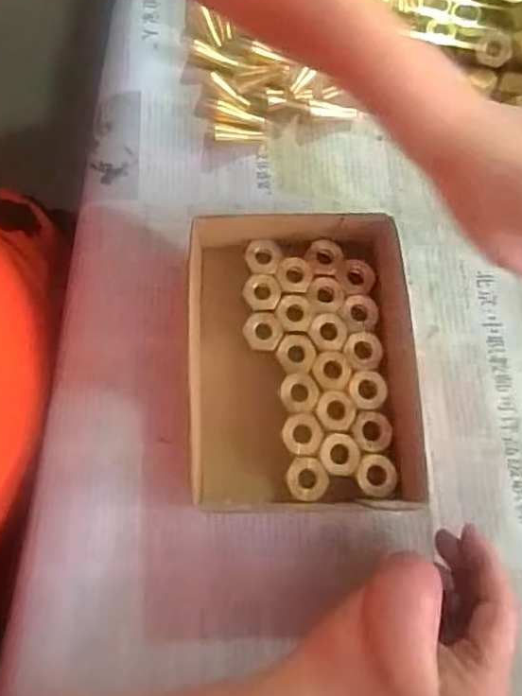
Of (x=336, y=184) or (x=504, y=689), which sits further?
(x=336, y=184)

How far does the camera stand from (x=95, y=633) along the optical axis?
38.4 centimetres

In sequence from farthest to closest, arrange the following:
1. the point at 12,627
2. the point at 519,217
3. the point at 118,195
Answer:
the point at 118,195 → the point at 12,627 → the point at 519,217

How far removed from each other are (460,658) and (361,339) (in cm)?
15.7

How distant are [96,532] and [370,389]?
17.4cm

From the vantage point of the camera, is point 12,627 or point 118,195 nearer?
point 12,627

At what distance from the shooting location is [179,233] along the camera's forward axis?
41.9cm

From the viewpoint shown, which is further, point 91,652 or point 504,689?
point 91,652

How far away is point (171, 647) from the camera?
38.7 centimetres

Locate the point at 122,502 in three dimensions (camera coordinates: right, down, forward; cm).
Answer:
(-8.0, 8.3, 39.7)

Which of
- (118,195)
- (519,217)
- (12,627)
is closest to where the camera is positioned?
(519,217)

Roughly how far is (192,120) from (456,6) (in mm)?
210

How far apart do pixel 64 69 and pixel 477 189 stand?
1.187 metres

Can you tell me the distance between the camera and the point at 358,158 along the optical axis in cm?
43.8

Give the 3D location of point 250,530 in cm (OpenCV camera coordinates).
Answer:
(-0.8, 9.6, 39.9)

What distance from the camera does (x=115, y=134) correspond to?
1.423 feet

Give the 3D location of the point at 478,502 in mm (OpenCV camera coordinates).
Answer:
(120, 80, 409)

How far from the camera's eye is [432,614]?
1.080ft

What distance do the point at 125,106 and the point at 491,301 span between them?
277mm

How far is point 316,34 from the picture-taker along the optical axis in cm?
30.3

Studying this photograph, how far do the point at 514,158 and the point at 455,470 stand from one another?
0.625ft

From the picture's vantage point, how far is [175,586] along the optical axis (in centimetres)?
39.3

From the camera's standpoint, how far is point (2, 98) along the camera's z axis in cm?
125.6
